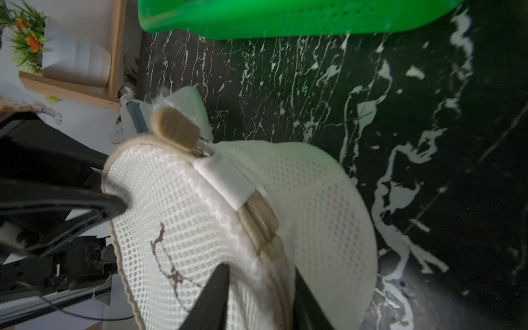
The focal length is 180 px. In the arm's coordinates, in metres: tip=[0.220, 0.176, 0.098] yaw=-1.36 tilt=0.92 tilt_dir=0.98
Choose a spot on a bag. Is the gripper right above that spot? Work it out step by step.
Bag: at (200, 214)
Spot straight below the gripper: (257, 272)
Gap right in the picture ≈ -0.016 m
Gap up in the picture ≈ 0.028 m
Picture right, in the arm's axes = (cos(yaw), sin(yaw)) = (cos(-1.36), sin(-1.36)) = (0.209, -0.978)
Picture up, in the arm's axes = (-sin(yaw), cos(yaw)) = (0.978, 0.209)
Move = gap right × picture right + gap up × picture up = -0.016 × (0.209, -0.978) + 0.028 × (0.978, 0.209) = (0.024, 0.021) m
Target = tip + move = (0.220, 0.176) + (0.024, 0.021) = (0.244, 0.197) m
Distance to move = √(0.024² + 0.021²) = 0.032 m
Lined up (within 0.02 m)? 0.032 ≥ 0.02, so no
